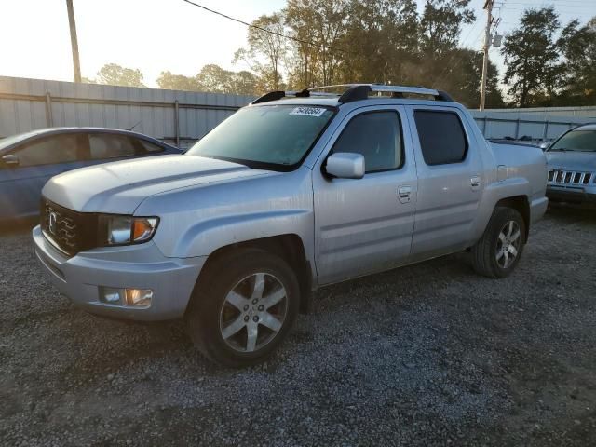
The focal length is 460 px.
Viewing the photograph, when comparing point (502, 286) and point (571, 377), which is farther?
point (502, 286)

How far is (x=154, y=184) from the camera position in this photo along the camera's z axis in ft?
8.89

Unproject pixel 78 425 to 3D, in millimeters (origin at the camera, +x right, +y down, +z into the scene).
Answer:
(-1139, 1047, 2371)

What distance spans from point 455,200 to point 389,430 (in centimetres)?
231

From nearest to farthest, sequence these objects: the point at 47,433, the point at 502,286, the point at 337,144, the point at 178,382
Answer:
1. the point at 47,433
2. the point at 178,382
3. the point at 337,144
4. the point at 502,286

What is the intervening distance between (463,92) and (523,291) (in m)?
53.7

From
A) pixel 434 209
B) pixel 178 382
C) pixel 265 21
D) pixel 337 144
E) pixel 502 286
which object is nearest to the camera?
pixel 178 382

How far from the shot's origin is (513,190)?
15.3 feet

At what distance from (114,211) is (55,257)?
0.63m

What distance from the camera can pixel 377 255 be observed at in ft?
11.8

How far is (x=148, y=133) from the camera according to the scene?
40.3 ft

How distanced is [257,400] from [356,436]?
608 mm

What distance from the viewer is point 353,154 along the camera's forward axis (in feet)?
9.89

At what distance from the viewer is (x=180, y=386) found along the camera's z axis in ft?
9.05

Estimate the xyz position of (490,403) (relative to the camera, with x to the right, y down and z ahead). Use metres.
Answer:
(1.12, 1.05, 2.66)

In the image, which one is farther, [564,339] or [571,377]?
[564,339]

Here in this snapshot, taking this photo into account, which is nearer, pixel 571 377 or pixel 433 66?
pixel 571 377

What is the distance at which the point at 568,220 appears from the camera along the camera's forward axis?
8.38m

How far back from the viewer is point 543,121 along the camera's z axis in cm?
2275

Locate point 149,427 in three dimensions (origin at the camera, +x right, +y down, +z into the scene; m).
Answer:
(-0.77, 1.06, 2.37)

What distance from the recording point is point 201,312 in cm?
268

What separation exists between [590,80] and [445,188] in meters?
59.6

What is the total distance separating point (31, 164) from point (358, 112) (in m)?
4.86
